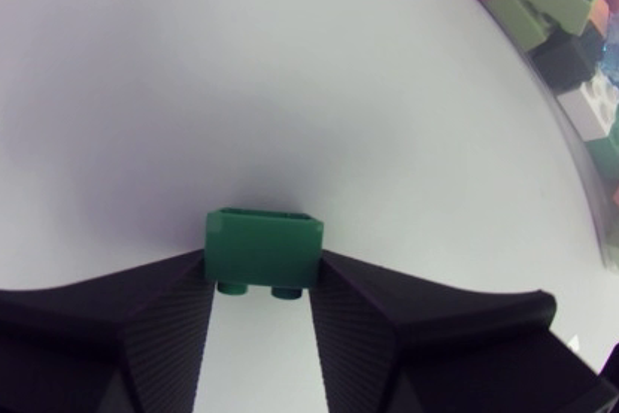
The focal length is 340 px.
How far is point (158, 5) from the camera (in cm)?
13.1
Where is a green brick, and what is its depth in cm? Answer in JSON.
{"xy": [264, 243], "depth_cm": 8.6}
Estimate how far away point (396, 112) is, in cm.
12.6
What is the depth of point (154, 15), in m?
0.13
